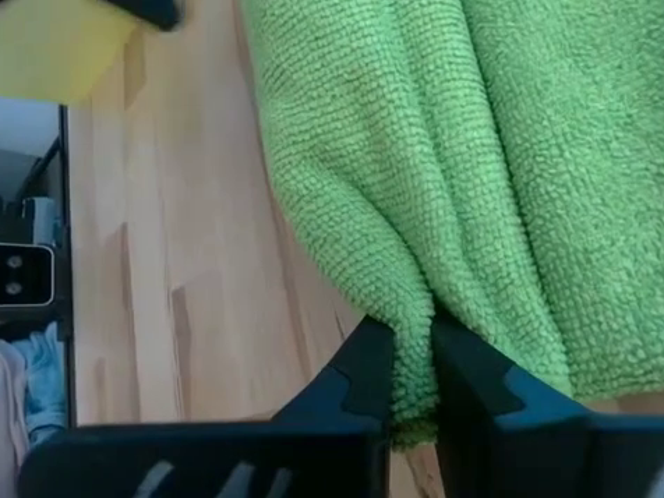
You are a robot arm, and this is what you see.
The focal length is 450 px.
| camera depth of the spot at pixel (x=286, y=175) | 0.12 m |
| measured depth of the spot at pixel (x=444, y=462) | 0.08 m |
| the spot at pixel (x=417, y=343) ↔ the spot at pixel (x=306, y=322) distance | 0.05 m |
